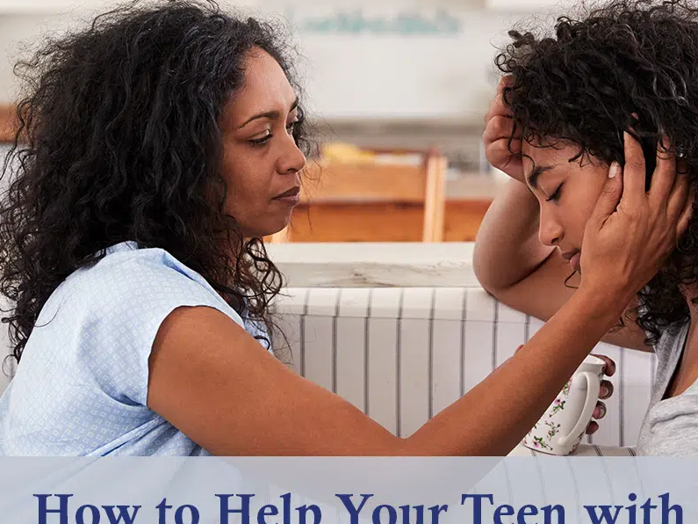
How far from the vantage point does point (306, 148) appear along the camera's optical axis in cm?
160

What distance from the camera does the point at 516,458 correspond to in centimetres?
143

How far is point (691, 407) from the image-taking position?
1.12m

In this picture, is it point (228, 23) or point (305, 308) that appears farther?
point (305, 308)

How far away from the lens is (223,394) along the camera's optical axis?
1121 mm

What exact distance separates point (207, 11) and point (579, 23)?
41cm

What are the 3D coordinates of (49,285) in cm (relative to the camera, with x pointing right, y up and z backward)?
(-30, -2, -131)

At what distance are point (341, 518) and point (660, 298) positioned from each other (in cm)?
41

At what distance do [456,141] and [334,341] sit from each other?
3.85 m

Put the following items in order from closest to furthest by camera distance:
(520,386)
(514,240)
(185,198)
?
(520,386) < (185,198) < (514,240)

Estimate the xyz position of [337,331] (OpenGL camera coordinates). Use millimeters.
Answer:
(-15, -94, -1738)

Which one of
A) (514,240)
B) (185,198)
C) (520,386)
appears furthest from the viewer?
(514,240)

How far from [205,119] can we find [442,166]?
5.18 ft

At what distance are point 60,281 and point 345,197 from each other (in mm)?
1546

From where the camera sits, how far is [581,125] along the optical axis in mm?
1149

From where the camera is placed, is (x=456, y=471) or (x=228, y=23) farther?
(x=228, y=23)

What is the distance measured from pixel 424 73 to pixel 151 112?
4.41 metres

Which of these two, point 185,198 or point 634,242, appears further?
point 185,198

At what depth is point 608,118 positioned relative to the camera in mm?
1129

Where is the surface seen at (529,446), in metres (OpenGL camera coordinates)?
(0.22, -0.23, -1.56)

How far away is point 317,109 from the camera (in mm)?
5599

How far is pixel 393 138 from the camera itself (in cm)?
558

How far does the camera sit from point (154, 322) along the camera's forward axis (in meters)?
1.14
